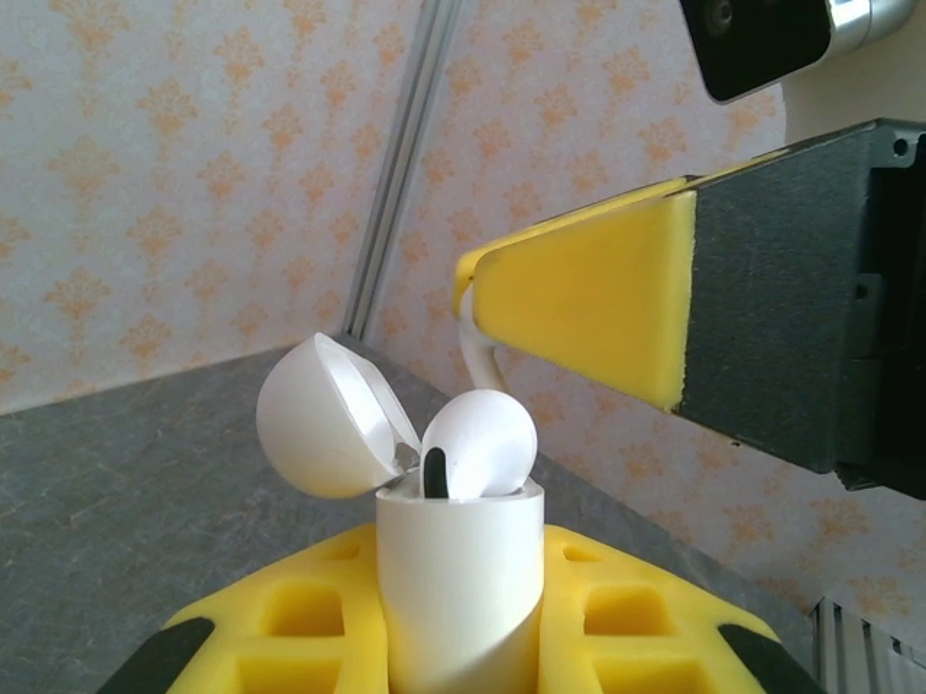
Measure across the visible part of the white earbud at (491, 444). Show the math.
Real size: about 1.5 cm
Edges: (423, 444), (537, 444)
Size in the image = 537 - 423 = 114 px
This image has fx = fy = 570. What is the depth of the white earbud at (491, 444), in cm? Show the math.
Depth = focal length * real size / size in the image = 570 * 1.5 / 114 = 7.5 cm
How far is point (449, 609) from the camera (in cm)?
6.1
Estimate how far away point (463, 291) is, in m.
0.12
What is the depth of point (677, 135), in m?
0.65
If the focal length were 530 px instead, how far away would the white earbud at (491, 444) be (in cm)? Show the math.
Depth = focal length * real size / size in the image = 530 * 1.5 / 114 = 7.0 cm
